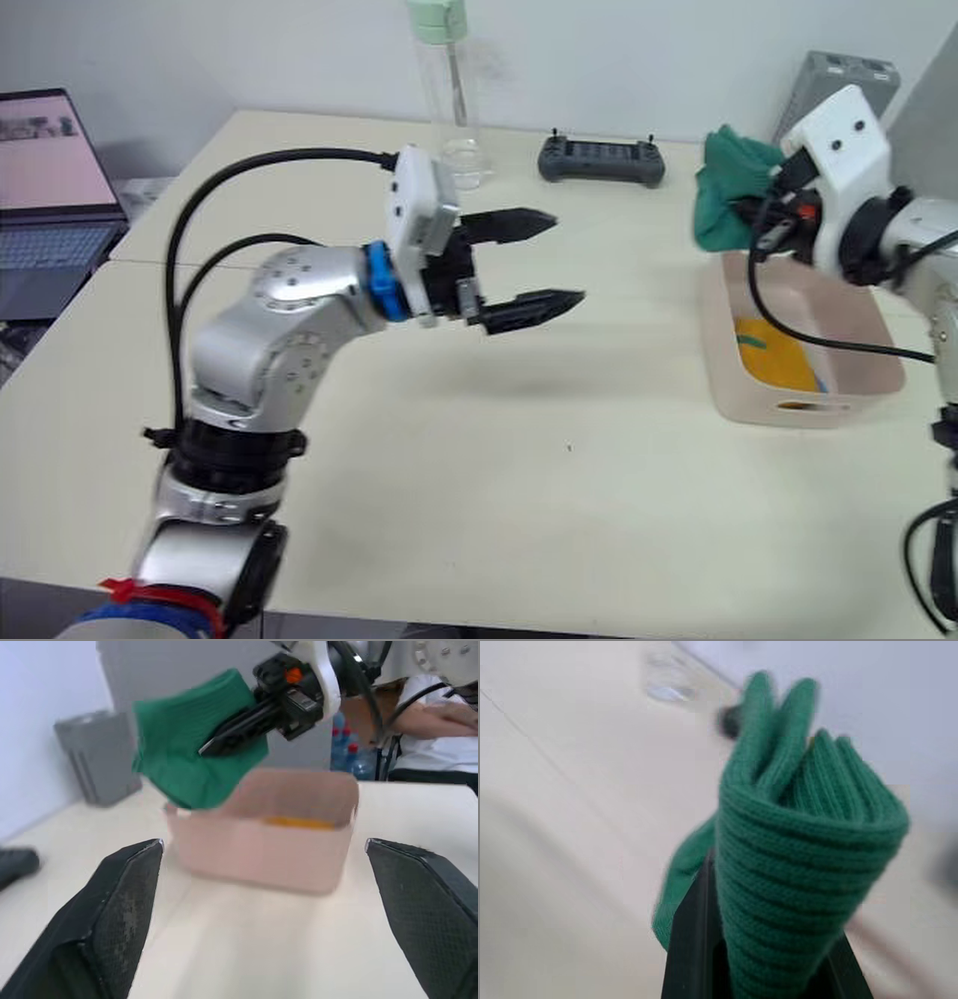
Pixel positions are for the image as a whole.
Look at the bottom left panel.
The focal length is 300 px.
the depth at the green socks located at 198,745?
9.3 inches.

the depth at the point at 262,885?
14.7 inches.

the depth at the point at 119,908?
2.6 inches.

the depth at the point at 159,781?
9.4 inches.

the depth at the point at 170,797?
9.8 inches.

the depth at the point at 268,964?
11.1 inches.

